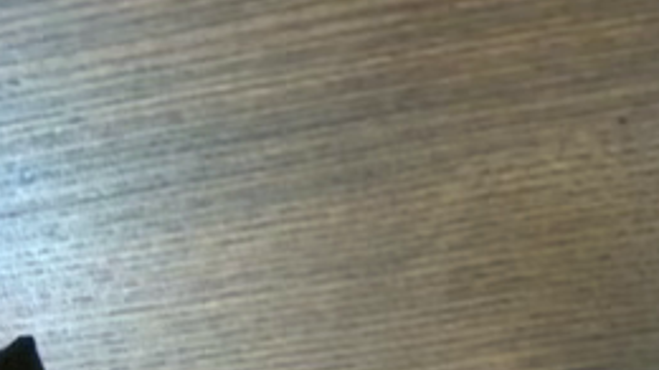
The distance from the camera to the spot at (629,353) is 0.16 meters.
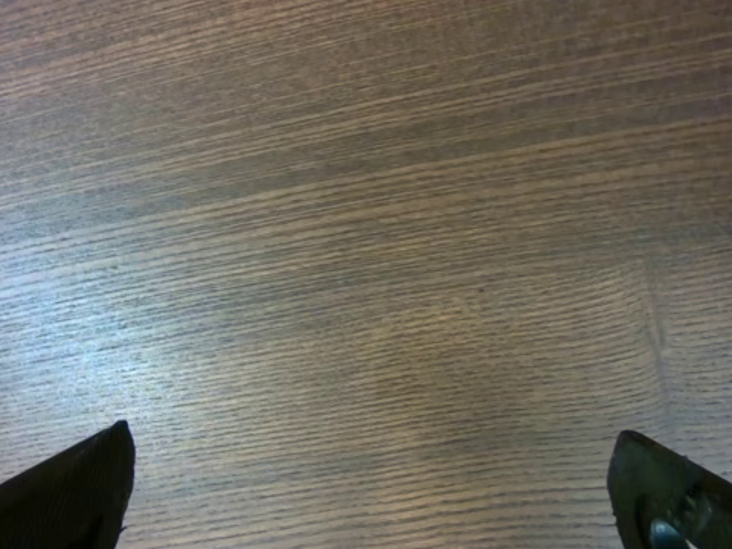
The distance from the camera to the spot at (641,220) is 0.16 meters.
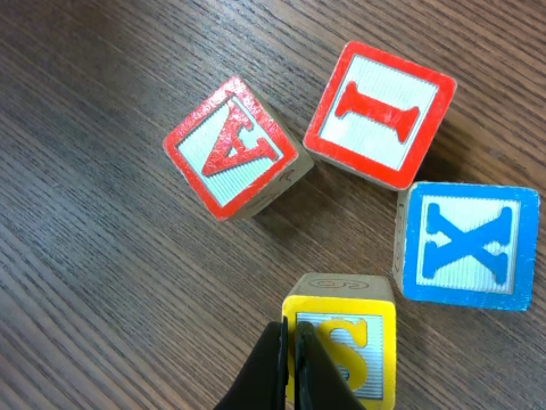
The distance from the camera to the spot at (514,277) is 0.08 meters.
